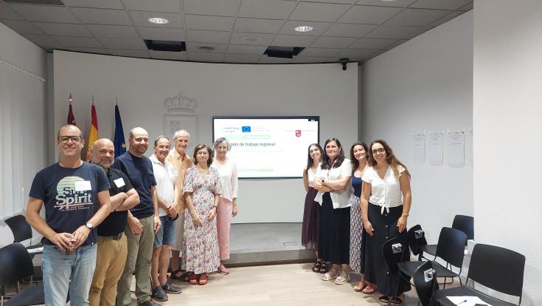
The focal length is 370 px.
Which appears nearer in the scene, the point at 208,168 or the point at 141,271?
the point at 141,271

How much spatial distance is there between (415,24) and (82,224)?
406 cm

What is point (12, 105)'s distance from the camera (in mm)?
4445

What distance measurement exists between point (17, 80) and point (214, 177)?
292 cm

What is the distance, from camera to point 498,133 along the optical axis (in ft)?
9.25

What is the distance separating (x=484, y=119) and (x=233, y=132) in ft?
12.9

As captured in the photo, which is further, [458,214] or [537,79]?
[458,214]

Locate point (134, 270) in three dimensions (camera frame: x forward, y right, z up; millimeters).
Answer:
(3098, -1146, -988)

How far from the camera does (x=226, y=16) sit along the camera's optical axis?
4062mm

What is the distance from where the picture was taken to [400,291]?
3330 mm

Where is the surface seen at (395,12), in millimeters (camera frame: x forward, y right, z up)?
(3963, 1339, 1502)

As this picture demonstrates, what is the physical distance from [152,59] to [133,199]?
151 inches

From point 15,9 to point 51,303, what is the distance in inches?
127

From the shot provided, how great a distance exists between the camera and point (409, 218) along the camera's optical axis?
16.9 ft

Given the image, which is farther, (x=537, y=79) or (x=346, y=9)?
(x=346, y=9)

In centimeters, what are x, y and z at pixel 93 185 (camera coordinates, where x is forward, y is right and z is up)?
(230, -111, -20)

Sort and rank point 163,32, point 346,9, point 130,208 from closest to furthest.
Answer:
point 130,208 < point 346,9 < point 163,32

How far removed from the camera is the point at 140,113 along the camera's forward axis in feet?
19.0

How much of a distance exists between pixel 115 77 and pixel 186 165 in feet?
8.79

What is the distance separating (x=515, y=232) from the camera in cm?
268

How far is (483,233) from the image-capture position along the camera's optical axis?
9.75 ft

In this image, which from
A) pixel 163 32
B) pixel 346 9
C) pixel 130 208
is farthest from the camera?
pixel 163 32

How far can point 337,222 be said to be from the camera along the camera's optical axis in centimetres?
391
